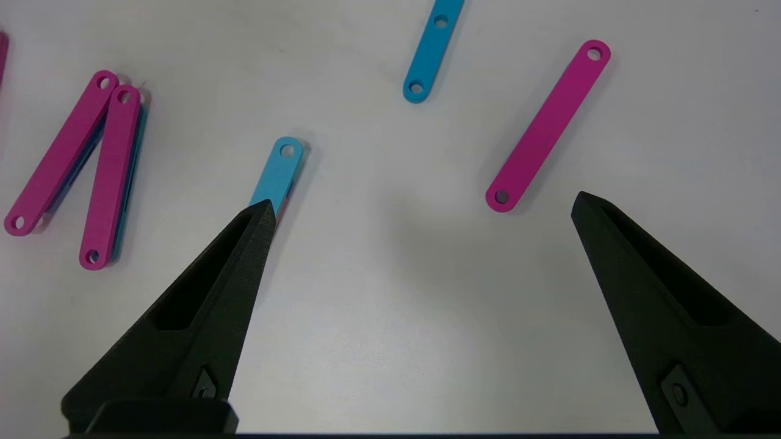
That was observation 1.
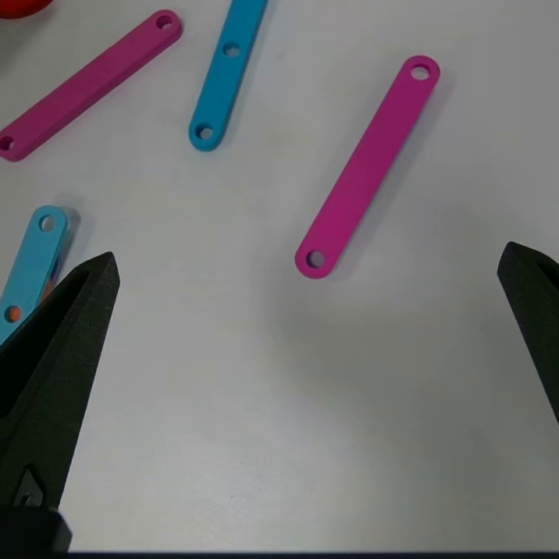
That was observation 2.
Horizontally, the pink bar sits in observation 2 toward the right.
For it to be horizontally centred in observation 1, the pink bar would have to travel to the right.
